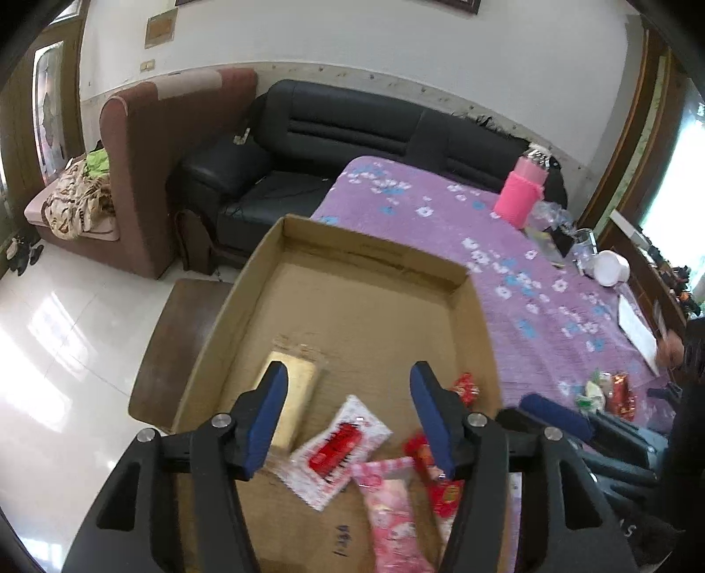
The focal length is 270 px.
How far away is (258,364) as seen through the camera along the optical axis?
0.596 feet

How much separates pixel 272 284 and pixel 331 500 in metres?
0.179

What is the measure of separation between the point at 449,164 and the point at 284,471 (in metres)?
1.442

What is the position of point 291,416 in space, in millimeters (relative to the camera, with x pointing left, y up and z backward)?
(37, -77, -159)

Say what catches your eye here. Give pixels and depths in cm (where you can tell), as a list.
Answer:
- brown armchair (167, 167): 84.3 cm
- white cup (610, 269)
- small red candy (466, 388): 18.8 cm
- black sofa (331, 146): 118.5 cm
- purple flowered tablecloth (550, 308): 32.1 cm
- white-and-red packet (339, 445): 14.6 cm

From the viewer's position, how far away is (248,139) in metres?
1.156

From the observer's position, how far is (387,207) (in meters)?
0.396

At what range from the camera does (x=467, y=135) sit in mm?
1130

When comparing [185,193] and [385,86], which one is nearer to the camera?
[185,193]

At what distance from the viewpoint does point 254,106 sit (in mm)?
1135

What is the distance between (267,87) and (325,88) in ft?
1.400

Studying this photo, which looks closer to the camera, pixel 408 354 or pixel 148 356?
pixel 408 354

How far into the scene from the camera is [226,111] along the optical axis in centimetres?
102.1

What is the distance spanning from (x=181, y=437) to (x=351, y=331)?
166 mm

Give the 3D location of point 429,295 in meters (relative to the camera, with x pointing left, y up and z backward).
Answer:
(-0.083, 0.001, -0.274)

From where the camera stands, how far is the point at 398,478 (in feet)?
0.454

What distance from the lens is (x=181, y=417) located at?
0.366 feet

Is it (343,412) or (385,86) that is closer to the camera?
(343,412)
